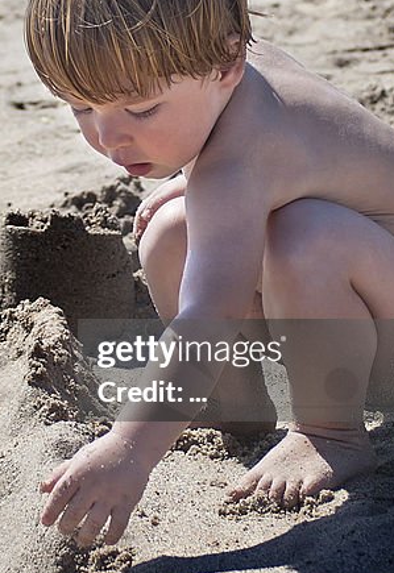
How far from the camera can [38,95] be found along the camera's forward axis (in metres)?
3.57

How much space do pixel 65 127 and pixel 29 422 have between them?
154cm

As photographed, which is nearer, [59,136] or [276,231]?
[276,231]

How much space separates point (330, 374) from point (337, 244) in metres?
0.20

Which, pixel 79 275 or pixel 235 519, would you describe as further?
pixel 79 275

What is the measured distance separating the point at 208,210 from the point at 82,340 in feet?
2.16

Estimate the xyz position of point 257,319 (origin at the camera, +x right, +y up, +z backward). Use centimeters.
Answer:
(9, -5, -187)

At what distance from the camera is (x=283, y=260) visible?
1.67 meters

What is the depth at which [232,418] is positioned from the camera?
2.02m

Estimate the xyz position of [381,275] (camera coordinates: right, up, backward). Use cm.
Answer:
(24, 1, -172)

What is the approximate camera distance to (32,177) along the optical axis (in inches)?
116

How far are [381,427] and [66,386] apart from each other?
0.48m

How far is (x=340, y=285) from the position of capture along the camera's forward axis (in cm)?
169

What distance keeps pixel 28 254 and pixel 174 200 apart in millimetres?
412

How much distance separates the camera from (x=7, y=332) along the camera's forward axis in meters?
2.12

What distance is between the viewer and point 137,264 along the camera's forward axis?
238 centimetres

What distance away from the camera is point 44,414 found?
1.86 metres

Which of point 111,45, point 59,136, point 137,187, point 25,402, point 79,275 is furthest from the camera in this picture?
point 59,136

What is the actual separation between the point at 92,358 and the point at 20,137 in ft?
3.91

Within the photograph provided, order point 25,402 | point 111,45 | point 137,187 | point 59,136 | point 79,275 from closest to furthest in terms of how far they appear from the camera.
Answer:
point 111,45
point 25,402
point 79,275
point 137,187
point 59,136

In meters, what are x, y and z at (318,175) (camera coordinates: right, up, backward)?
(0.16, 0.15, -1.72)

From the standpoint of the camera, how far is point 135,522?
5.76 ft

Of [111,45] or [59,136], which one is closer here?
[111,45]
